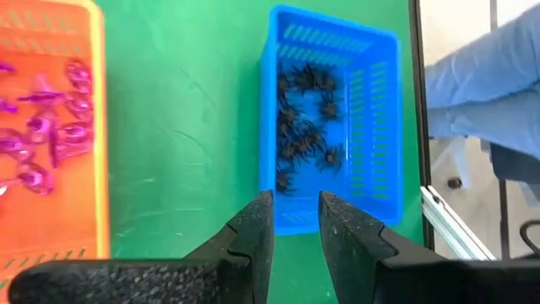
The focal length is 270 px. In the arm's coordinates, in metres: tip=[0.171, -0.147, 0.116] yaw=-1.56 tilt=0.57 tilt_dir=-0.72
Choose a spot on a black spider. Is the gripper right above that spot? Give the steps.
Black spider: pixel (283, 182)
Spot straight below the gripper: (225, 187)
Offset right in the picture ≈ 0.049 m
Offset up in the picture ≈ 0.003 m
Picture right, in the arm's axes = (cos(yaw), sin(yaw)) = (cos(-1.56), sin(-1.56)) = (0.011, -1.000)
Picture up, in the arm's axes = (-sin(yaw), cos(yaw)) = (1.000, 0.011)
Move = offset right × picture right + offset up × picture up = 0.049 × (0.011, -1.000) + 0.003 × (1.000, 0.011) = (0.004, -0.049) m
Target = tip + move = (0.171, -0.147) + (0.004, -0.049) = (0.175, -0.196) m
Distance to move = √(0.004² + (-0.049)²) = 0.049 m
Lined up (within 0.02 m)? 0.049 ≥ 0.02, so no
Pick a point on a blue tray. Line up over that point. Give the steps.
Blue tray: pixel (346, 47)
Spot straight below the gripper: (225, 187)
Offset right in the picture ≈ 0.091 m
Offset up in the picture ≈ 0.116 m
Picture right, in the arm's axes = (cos(yaw), sin(yaw)) = (cos(-1.56), sin(-1.56)) = (0.011, -1.000)
Picture up, in the arm's axes = (-sin(yaw), cos(yaw)) = (1.000, 0.011)
Move = offset right × picture right + offset up × picture up = 0.091 × (0.011, -1.000) + 0.116 × (1.000, 0.011) = (0.117, -0.090) m
Target = tip + move = (0.171, -0.147) + (0.117, -0.090) = (0.288, -0.237) m
Distance to move = √(0.117² + (-0.090)²) = 0.148 m
Lined up before moving (within 0.02 m)? 0.148 ≥ 0.02, so no
